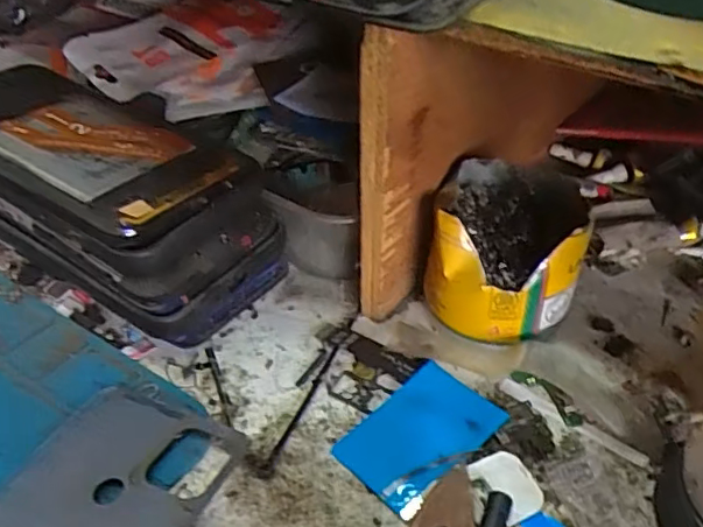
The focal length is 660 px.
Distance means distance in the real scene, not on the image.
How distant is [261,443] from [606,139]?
0.276 metres

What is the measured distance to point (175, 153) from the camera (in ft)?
0.966

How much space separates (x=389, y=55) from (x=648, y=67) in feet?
0.280

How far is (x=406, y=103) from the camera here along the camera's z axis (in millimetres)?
242

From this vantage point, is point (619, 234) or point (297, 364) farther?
point (619, 234)

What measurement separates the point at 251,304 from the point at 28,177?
0.109 meters

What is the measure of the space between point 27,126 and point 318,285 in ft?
0.504

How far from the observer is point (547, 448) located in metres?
0.245

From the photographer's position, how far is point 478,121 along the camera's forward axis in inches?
12.04

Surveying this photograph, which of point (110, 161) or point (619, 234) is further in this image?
point (619, 234)

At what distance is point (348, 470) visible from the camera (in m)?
0.239

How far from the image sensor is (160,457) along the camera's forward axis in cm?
23.8

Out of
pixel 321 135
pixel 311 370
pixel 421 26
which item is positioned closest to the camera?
pixel 421 26

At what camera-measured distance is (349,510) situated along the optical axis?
0.228m

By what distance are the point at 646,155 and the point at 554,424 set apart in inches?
7.73

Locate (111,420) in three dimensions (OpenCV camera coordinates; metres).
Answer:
(-0.092, 0.060, 0.254)

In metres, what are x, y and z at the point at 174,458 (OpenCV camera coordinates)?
(-0.064, 0.071, 0.239)

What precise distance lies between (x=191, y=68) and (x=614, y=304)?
0.823 feet

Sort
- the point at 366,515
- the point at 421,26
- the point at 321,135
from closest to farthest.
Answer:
the point at 421,26, the point at 366,515, the point at 321,135

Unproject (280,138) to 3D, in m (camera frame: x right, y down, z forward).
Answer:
(-0.035, -0.062, 0.327)

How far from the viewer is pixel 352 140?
302 mm

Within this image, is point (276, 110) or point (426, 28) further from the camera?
point (276, 110)

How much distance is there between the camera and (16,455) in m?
0.244
